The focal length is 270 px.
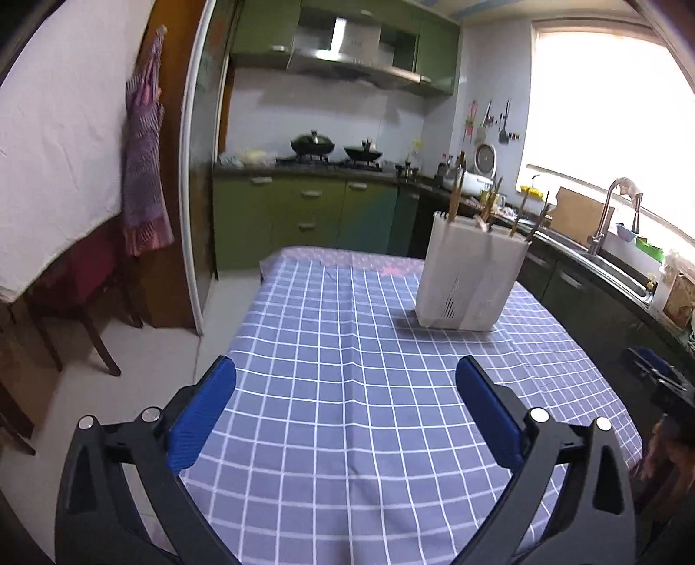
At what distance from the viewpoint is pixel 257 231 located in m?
1.70

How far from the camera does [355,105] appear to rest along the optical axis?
1907mm

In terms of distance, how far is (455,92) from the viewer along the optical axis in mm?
1653

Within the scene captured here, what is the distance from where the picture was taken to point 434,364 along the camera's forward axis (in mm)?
312

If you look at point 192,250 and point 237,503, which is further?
point 192,250

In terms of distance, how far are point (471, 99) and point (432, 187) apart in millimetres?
975

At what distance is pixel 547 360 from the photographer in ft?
1.08

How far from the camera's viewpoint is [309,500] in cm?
15.3

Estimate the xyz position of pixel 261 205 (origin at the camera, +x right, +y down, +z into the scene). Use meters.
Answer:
(-0.535, -0.507, 1.608)

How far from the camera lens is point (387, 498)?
160 mm

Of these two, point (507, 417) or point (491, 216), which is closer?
point (507, 417)

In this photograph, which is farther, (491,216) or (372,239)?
(372,239)

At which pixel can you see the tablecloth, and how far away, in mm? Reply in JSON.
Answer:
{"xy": [347, 348], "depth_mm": 322}

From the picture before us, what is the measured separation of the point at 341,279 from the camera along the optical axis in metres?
0.48

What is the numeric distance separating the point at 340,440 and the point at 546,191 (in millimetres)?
1747

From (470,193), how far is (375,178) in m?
0.65

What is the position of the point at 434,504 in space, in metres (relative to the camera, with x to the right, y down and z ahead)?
(0.073, 0.179, 0.154)

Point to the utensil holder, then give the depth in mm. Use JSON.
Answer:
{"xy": [468, 272], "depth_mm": 334}

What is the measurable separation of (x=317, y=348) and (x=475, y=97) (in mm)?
2265
